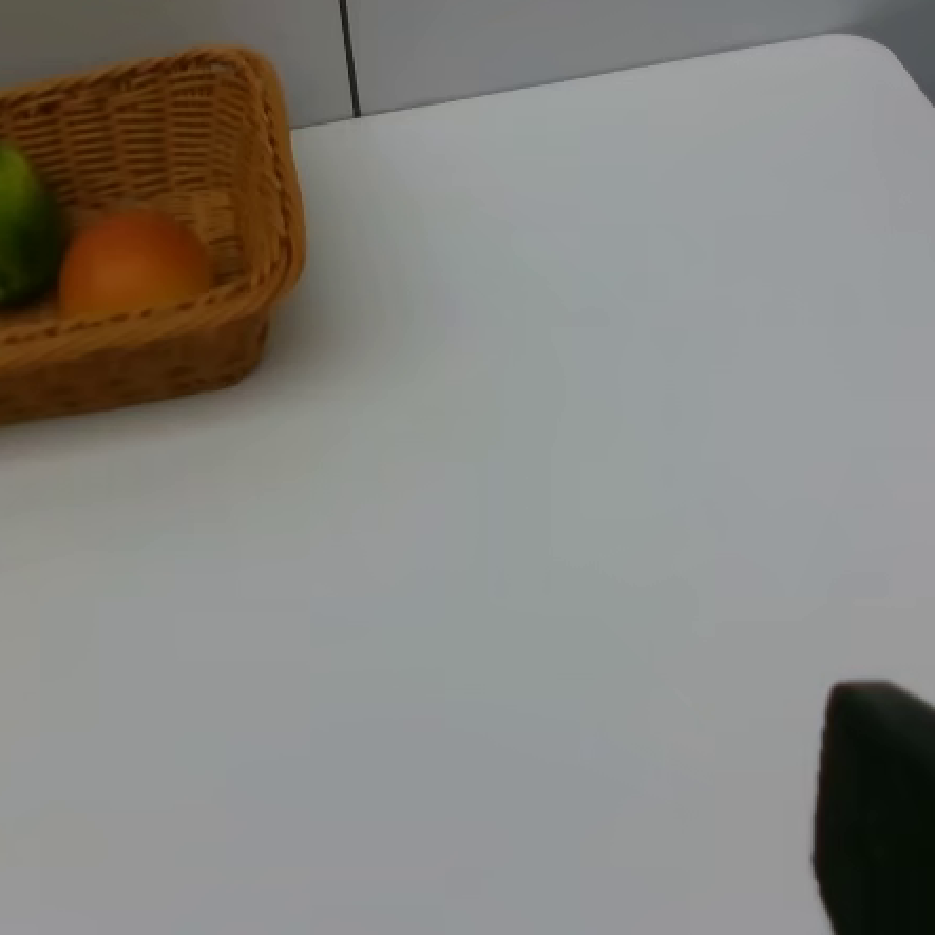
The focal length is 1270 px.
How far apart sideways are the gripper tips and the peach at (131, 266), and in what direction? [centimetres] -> It comes to 7.6 cm to the left.
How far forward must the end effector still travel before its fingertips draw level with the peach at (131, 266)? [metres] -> About 0.418 m, forward only.
